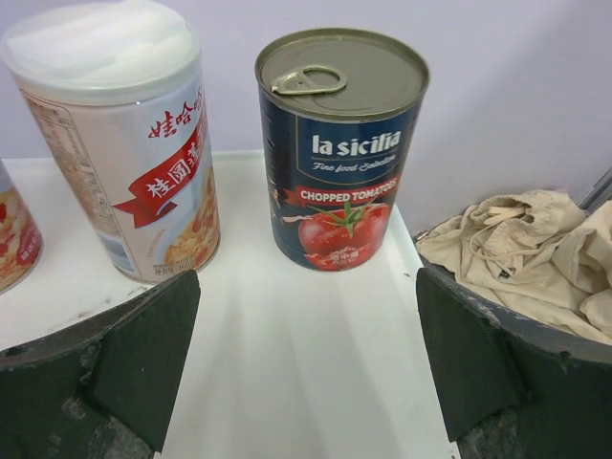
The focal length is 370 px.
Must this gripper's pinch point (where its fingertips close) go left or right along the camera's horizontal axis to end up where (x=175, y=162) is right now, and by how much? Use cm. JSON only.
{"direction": "left", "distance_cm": 5.3}

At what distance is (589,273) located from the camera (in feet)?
1.813

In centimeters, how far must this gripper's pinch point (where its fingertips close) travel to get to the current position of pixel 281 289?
6.5

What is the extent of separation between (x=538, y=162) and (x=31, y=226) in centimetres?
65.9

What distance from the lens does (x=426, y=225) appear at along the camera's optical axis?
64.5 cm

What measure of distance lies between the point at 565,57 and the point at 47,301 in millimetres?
571

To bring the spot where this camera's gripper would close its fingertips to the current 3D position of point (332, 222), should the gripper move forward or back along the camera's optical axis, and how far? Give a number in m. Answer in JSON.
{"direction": "forward", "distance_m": 0.037}

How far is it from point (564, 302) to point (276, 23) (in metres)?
0.559

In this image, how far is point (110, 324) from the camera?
0.297 ft

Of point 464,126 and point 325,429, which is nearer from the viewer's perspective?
point 325,429

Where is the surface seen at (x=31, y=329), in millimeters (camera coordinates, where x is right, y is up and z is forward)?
(-138, -49, 181)

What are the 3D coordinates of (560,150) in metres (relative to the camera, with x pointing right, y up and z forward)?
(0.395, 0.124, 0.586)

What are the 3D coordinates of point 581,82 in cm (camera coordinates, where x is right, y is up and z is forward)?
(35.6, 19.3, 48.6)

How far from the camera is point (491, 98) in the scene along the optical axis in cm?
46.8

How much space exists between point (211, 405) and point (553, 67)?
0.527m

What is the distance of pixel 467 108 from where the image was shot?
0.470 metres

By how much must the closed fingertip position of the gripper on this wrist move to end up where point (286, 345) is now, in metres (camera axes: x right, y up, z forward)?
(-0.011, -0.040, 0.040)

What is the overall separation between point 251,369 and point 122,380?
0.324 feet

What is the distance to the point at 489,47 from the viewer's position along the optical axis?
0.413 meters

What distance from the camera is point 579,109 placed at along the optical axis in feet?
1.718

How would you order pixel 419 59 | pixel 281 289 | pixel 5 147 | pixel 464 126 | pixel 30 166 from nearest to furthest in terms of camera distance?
pixel 419 59 < pixel 281 289 < pixel 30 166 < pixel 5 147 < pixel 464 126

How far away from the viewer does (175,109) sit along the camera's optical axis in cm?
13.6

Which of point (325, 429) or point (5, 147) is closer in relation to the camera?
point (325, 429)

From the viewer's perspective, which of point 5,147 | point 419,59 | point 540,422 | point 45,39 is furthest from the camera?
point 5,147

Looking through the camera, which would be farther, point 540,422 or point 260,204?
point 260,204

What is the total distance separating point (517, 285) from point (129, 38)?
0.619 m

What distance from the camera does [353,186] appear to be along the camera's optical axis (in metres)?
0.168
